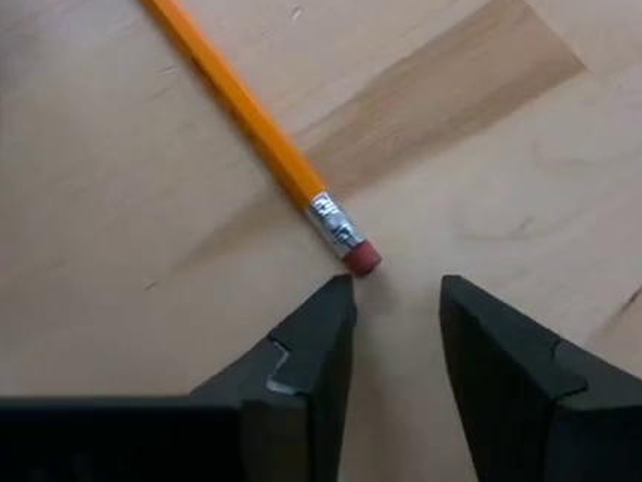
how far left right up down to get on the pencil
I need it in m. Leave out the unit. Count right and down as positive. (-0.026, -0.029)
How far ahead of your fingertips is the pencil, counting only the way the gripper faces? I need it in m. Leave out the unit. 0.009
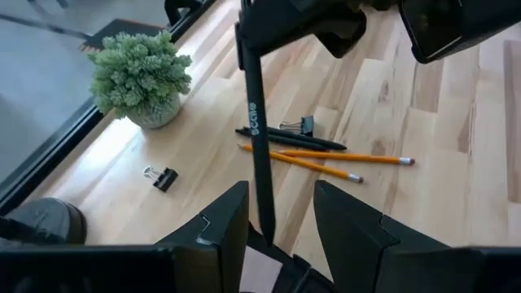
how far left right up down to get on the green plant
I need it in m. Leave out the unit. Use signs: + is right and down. (-0.181, -0.026)
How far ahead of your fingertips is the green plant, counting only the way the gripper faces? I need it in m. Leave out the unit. 0.281
